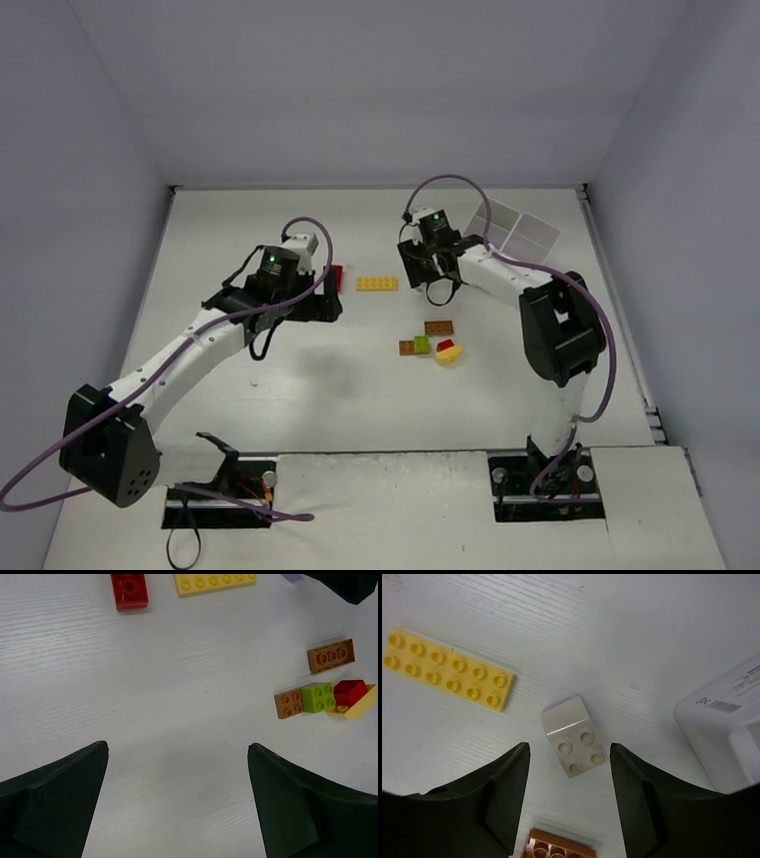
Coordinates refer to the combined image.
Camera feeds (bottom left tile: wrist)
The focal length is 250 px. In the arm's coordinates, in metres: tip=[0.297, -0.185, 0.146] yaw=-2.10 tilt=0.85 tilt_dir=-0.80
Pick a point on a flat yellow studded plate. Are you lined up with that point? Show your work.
Flat yellow studded plate: pixel (213, 578)
Where the gripper would land, going straight down: (146, 725)
Offset right in the picture ~ 0.071 m
Offset up in the picture ~ 0.161 m
Picture right, in the arm's axes = (cos(yaw), sin(yaw)) = (cos(-2.10), sin(-2.10)) = (-0.505, -0.863)
Picture up, in the arm's axes = (-sin(yaw), cos(yaw)) = (0.863, -0.505)
Move = offset right * picture right + offset up * picture up = 0.071 * (-0.505, -0.863) + 0.161 * (0.863, -0.505) = (0.103, -0.143) m
Goal = tip + move = (0.297, -0.185) + (0.103, -0.143) = (0.400, -0.328) m
Length of the move = sqrt(0.103**2 + (-0.143)**2) = 0.176 m
Lined up (within 0.02 m)? 0.176 >= 0.02, so no
